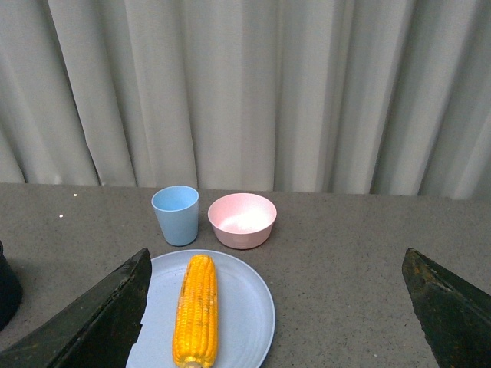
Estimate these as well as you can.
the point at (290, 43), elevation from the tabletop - 300 millimeters
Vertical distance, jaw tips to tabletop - 283 millimeters
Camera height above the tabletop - 354 millimeters
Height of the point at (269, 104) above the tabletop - 191 millimeters
